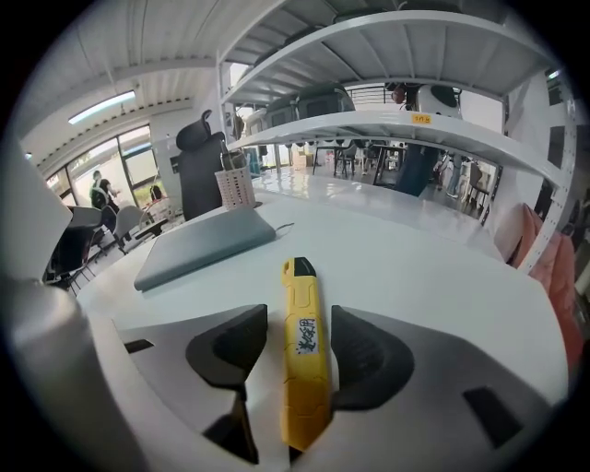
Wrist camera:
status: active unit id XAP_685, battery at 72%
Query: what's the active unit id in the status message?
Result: XAP_685
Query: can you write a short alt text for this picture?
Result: a fisheye view of a gripper around a yellow tool on a white table, with shelves and chairs in the background.
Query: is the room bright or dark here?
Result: bright, with daylight and ceiling lights
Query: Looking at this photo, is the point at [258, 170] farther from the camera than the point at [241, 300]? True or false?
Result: True
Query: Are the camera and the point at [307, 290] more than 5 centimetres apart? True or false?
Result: True
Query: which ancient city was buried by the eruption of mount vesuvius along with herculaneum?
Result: pompeii
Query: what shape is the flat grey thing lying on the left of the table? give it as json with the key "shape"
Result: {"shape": "rectangular"}
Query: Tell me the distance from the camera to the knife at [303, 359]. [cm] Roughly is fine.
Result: 7
